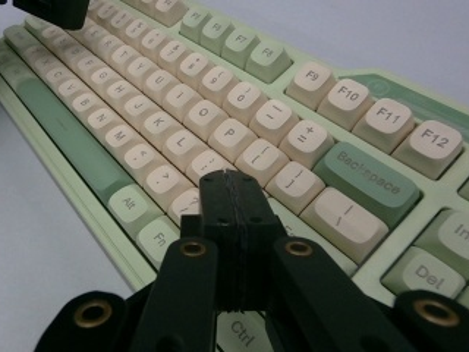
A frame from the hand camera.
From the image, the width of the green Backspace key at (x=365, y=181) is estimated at 2 cm.
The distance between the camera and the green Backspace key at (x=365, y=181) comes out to 12 cm.
